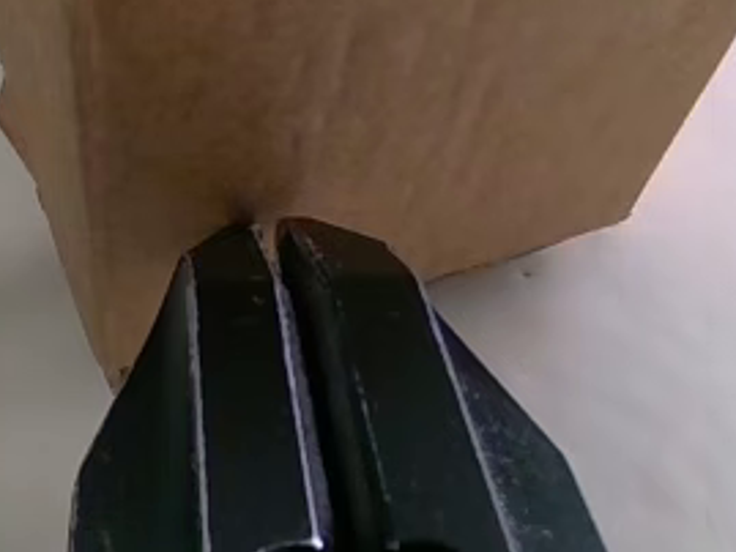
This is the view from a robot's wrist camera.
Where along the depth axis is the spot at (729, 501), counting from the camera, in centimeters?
Depth: 12.2 centimeters.
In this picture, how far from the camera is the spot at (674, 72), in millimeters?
Somewhere near 109 millimeters.
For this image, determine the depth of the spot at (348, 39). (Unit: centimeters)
The depth is 8.2 centimeters.
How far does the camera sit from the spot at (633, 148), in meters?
Depth: 0.121 meters.
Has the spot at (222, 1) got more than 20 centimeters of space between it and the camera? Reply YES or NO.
NO
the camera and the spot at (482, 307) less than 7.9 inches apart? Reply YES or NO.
YES
